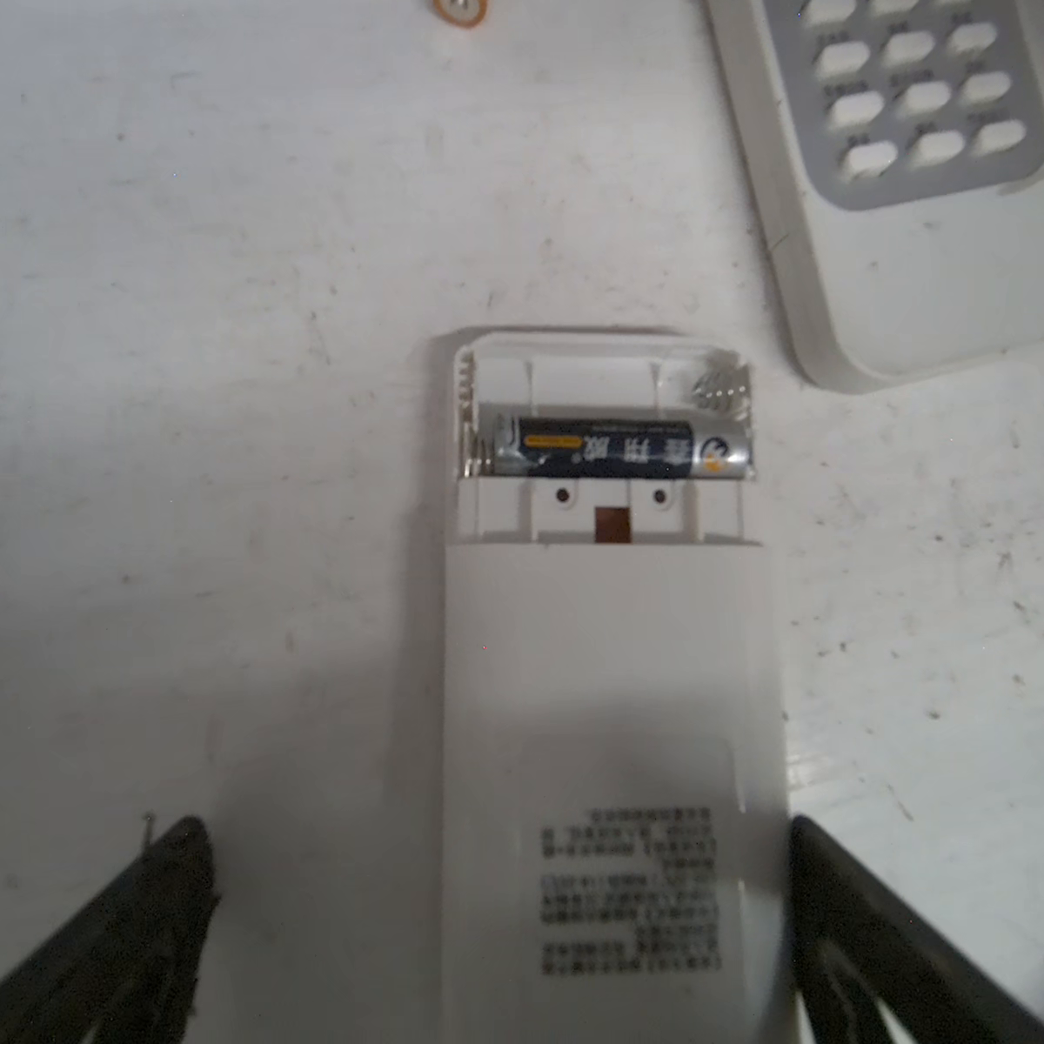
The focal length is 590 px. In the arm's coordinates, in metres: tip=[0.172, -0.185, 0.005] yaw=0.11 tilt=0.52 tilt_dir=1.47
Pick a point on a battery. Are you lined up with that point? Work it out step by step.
Battery: at (537, 447)
Going straight down, the gripper lands at: (486, 848)
Offset right in the picture ≈ 0.009 m
Offset up in the picture ≈ 0.060 m
Picture right, in the arm's axes = (cos(yaw), sin(yaw)) = (cos(0.11), sin(0.11)) = (0.994, 0.110)
Picture up, in the arm's axes = (-sin(yaw), cos(yaw)) = (-0.110, 0.994)
Move = offset right × picture right + offset up × picture up = 0.009 × (0.994, 0.110) + 0.060 × (-0.110, 0.994) = (0.002, 0.061) m
Goal = tip + move = (0.172, -0.185) + (0.002, 0.061) = (0.174, -0.124) m
Length of the move = √(0.002² + 0.061²) = 0.061 m
Lined up (within 0.02 m)? 0.061 ≥ 0.02, so no
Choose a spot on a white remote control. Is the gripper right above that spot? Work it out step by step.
White remote control: at (920, 219)
Going straight down, the gripper lands at: (486, 848)
Offset right in the picture ≈ 0.076 m
Offset up in the picture ≈ 0.098 m
Picture right, in the arm's axes = (cos(yaw), sin(yaw)) = (cos(0.11), sin(0.11)) = (0.994, 0.110)
Picture up, in the arm's axes = (-sin(yaw), cos(yaw)) = (-0.110, 0.994)
Move = offset right × picture right + offset up × picture up = 0.076 × (0.994, 0.110) + 0.098 × (-0.110, 0.994) = (0.065, 0.106) m
Goal = tip + move = (0.172, -0.185) + (0.065, 0.106) = (0.237, -0.079) m
Length of the move = √(0.065² + 0.106²) = 0.124 m
Lined up (within 0.02 m)? 0.124 ≥ 0.02, so no
